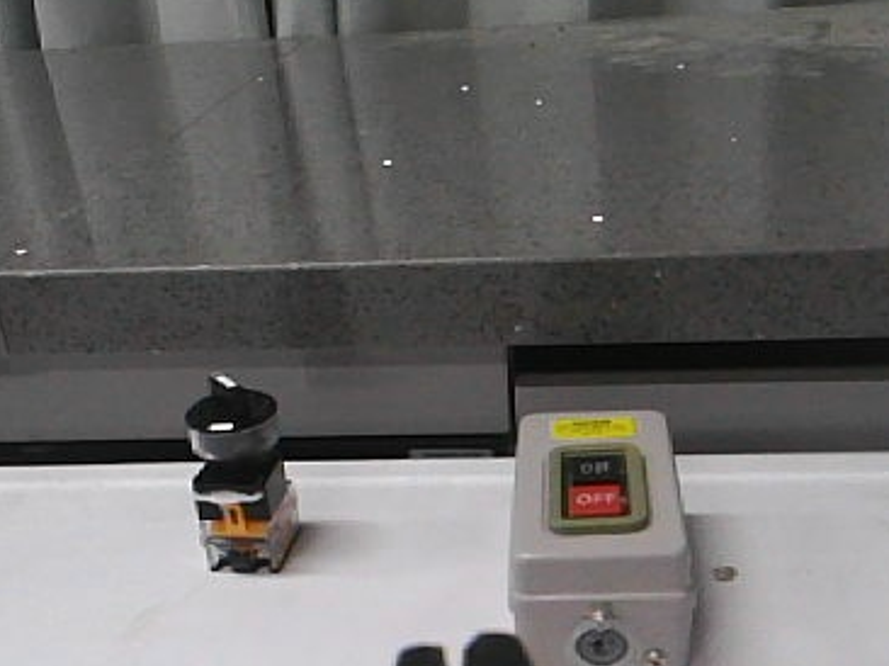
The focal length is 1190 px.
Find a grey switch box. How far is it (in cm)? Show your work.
Pixel: (598, 540)
Opposite edges: (511, 543), (688, 543)
Size in the image = 688 - 511 = 177 px
Actual size: about 5.6 cm
Depth = focal length * actual size / size in the image = 1190 * 5.6 / 177 = 37.6 cm
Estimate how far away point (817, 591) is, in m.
0.427
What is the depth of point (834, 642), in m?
0.401
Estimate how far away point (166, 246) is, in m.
0.534
